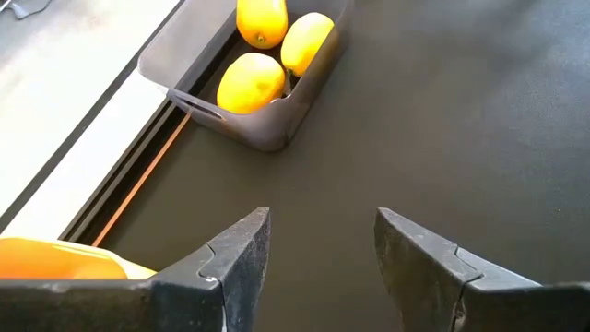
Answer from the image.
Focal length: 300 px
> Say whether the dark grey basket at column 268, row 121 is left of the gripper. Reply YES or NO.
YES
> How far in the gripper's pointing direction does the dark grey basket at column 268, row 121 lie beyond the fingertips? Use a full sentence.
Ignoring sideways offset, the dark grey basket at column 268, row 121 is ahead of the fingertips along the tool axis by 14 cm.
